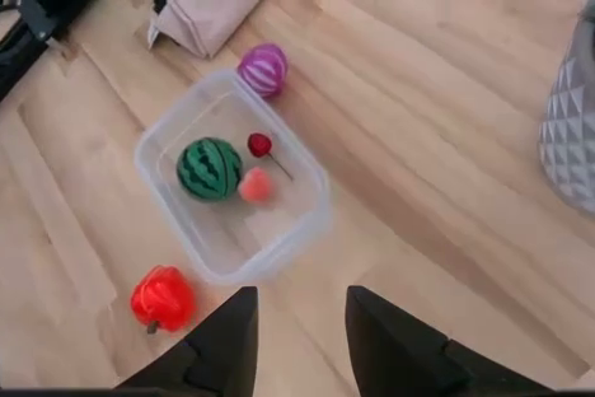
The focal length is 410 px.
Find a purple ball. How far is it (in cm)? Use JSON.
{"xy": [266, 69], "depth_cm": 39.8}
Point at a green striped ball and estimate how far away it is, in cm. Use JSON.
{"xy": [210, 168], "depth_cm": 36.9}
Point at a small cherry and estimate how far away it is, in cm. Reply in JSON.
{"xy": [261, 146], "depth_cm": 40.4}
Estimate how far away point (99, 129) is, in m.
0.522
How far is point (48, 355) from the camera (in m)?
0.456
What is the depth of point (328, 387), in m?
0.336
